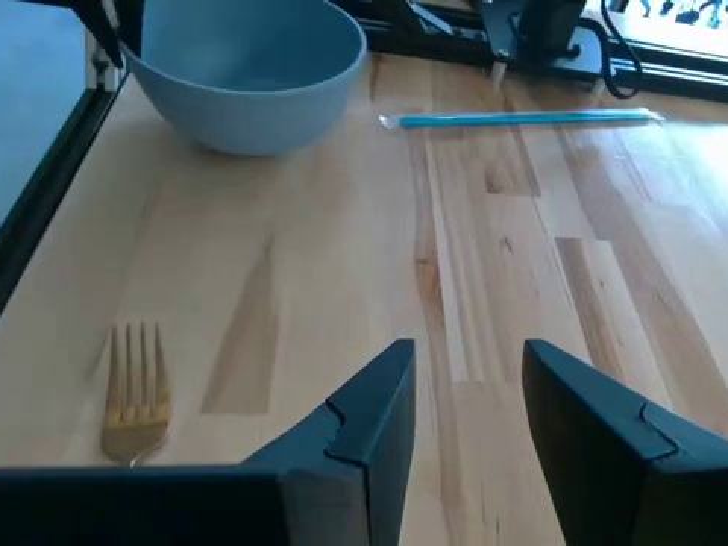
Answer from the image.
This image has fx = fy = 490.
**Question:** Is the gripper to the left of the gold fork at pixel [138, 408] in the image? Reply YES or NO.
**Answer:** NO

**Question:** Is the blue bowl at pixel [246, 65] leftwards compared to the claw? Reply YES or NO.
**Answer:** YES

**Question:** how far is the gold fork at pixel [138, 408] in front of gripper along the direction its pointing
**Answer:** 9.0 cm

